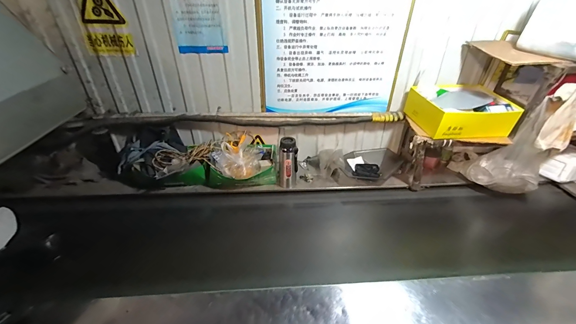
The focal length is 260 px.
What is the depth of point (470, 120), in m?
1.056
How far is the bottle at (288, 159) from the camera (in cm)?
119.9
